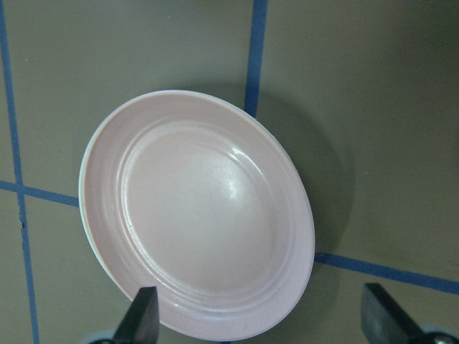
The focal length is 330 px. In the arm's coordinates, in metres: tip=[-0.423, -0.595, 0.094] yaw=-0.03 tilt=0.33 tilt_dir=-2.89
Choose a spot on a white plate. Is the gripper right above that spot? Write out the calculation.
White plate: at (195, 208)
Where the gripper would land: (288, 224)
Error right in the image ≈ -0.080 m
Error up in the image ≈ 0.004 m
Image right, in the arm's axes = (cos(yaw), sin(yaw)) = (cos(-0.03), sin(-0.03)) = (1.000, -0.030)
Image up, in the arm's axes = (-sin(yaw), cos(yaw)) = (0.030, 1.000)
Move = error right × image right + error up × image up = -0.080 × (1.000, -0.030) + 0.004 × (0.030, 1.000) = (-0.080, 0.006) m
Goal = tip + move = (-0.423, -0.595) + (-0.080, 0.006) = (-0.503, -0.589) m
Distance to move = √((-0.080)² + 0.006²) = 0.080 m
Lined up (within 0.02 m)? 0.080 ≥ 0.02, so no
